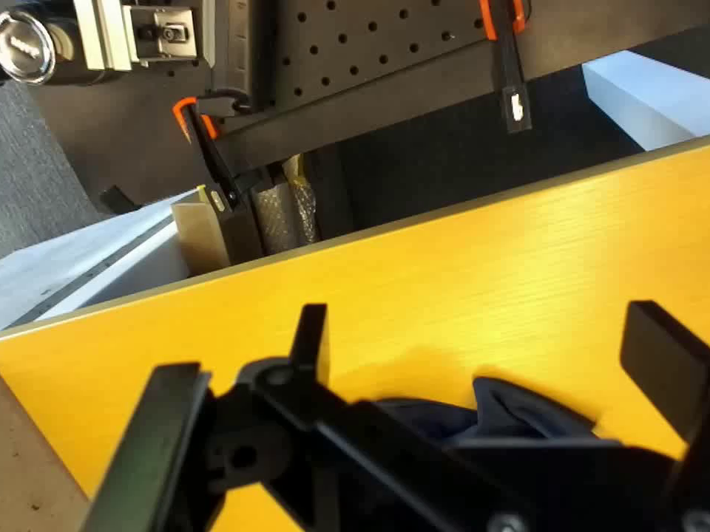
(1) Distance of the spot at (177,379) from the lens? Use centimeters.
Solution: 11.1 cm.
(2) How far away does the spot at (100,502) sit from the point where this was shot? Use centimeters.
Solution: 8.3 cm.
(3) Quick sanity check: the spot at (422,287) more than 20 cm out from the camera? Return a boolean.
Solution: True
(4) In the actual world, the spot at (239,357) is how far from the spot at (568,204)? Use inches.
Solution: 15.0 in.
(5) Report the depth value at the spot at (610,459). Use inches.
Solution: 3.6 in.
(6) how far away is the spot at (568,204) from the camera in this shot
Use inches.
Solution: 17.9 in.
